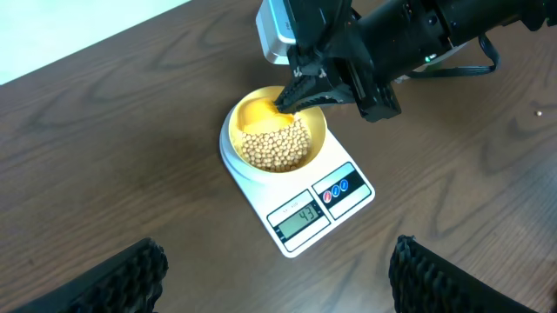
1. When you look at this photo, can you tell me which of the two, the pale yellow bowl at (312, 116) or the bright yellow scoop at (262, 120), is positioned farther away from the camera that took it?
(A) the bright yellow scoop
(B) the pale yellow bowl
B
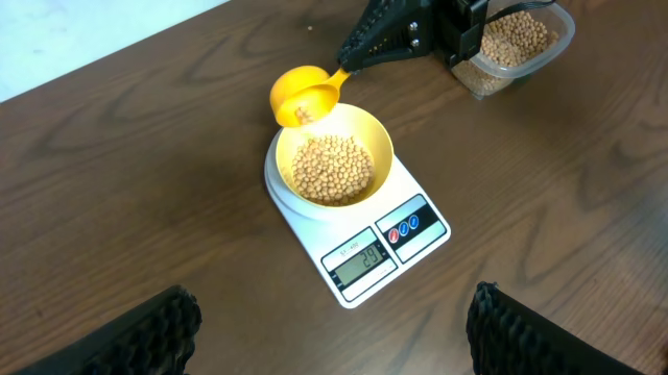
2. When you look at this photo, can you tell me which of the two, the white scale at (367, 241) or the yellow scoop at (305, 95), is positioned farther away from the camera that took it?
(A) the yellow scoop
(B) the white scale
B
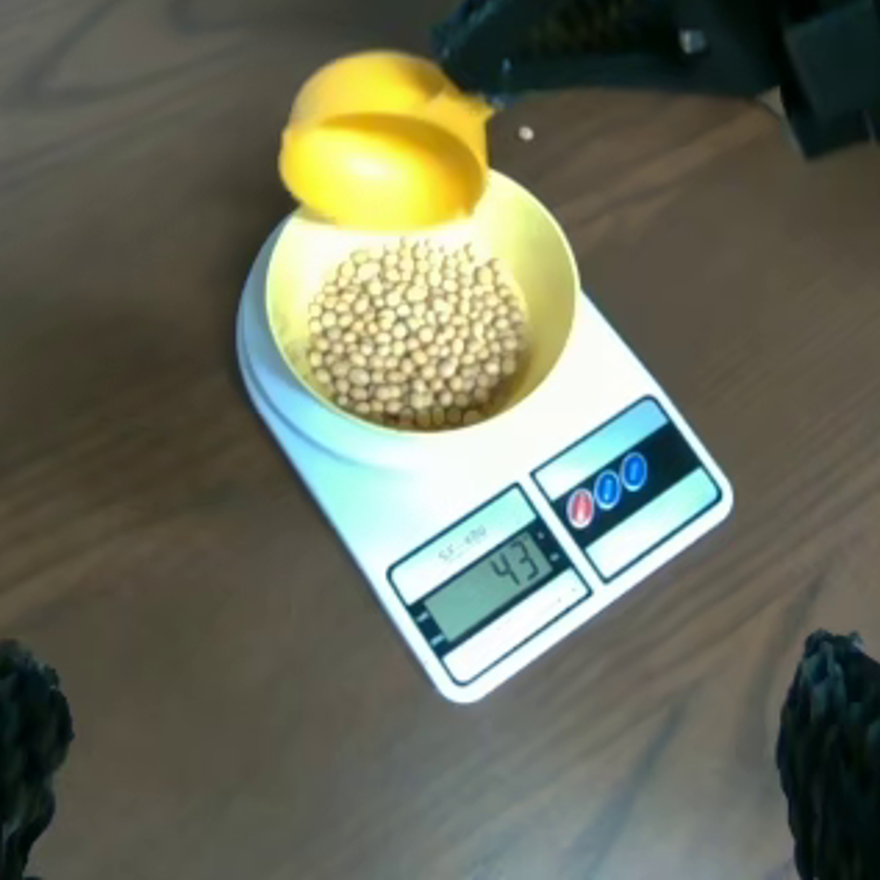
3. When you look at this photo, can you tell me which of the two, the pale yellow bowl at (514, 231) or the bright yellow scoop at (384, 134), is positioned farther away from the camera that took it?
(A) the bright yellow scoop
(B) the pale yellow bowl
B
